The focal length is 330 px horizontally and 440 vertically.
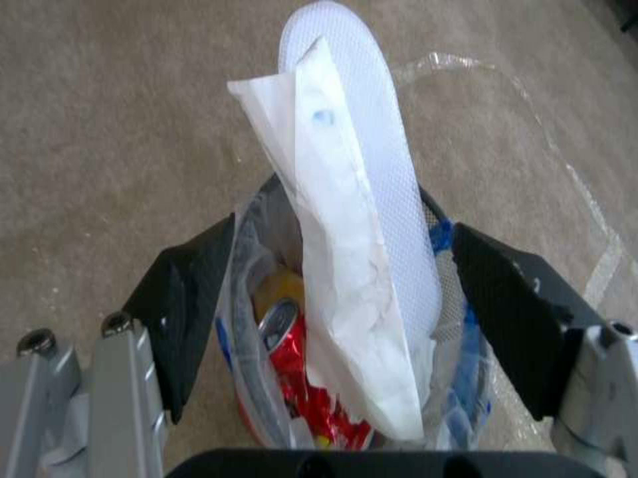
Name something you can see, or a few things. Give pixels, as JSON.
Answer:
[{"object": "crushed red can", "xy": [292, 352]}]

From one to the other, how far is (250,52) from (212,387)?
20.71 inches

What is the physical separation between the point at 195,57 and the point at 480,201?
69.9cm

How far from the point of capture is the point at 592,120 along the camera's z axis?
1118 mm

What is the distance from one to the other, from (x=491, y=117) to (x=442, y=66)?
179mm

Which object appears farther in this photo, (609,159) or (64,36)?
(609,159)

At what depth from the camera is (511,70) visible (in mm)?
1054

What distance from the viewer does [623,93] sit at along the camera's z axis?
126.2 centimetres

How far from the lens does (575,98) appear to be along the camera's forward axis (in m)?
1.130

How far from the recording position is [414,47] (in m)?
0.921

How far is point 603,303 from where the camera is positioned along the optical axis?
32.70 inches

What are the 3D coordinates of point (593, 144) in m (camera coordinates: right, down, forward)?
(0.910, -0.230, 1.069)

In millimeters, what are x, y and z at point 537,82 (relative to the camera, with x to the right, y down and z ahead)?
(731, -387, 1081)

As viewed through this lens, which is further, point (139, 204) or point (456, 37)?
point (456, 37)

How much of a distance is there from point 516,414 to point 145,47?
0.896m

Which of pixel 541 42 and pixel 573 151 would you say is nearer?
pixel 573 151

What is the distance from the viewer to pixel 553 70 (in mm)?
1141

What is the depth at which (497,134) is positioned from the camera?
3.008ft
